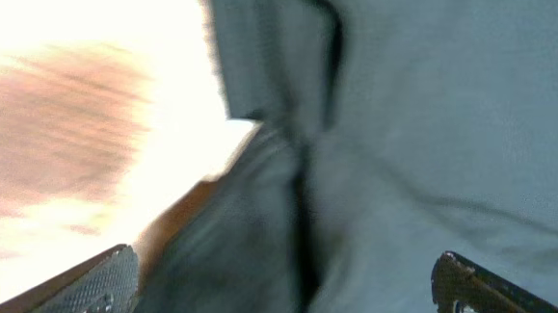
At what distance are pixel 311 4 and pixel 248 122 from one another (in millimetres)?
71

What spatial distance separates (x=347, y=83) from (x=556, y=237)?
224 millimetres

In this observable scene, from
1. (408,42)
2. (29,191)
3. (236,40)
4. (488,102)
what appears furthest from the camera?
(488,102)

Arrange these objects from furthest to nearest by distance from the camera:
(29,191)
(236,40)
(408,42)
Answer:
(408,42)
(236,40)
(29,191)

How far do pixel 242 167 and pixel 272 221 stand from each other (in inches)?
1.26

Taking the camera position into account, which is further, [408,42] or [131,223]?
[408,42]

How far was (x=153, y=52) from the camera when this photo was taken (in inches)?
5.36

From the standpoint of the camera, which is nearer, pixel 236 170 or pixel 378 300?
pixel 236 170

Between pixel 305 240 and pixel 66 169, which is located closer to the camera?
pixel 66 169

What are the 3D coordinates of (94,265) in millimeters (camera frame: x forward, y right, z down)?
(78, -45, 27)

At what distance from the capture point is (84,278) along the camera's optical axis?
0.073 m

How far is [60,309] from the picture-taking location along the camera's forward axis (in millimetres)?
66

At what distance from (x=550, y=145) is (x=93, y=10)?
1.020ft

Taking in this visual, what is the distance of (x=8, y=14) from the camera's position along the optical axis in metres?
0.119

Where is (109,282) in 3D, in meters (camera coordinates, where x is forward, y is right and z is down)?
(0.083, -0.044, 0.033)

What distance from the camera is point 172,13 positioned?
0.138 m

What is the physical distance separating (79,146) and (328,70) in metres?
0.121

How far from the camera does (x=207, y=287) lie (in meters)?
0.149

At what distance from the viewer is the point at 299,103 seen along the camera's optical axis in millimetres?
161

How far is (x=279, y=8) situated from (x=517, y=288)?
145 mm

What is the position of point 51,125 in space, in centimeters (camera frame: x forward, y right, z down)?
(12.5, -9.0, -1.2)

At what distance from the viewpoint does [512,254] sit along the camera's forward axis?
225 mm

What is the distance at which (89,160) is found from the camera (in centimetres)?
13.0
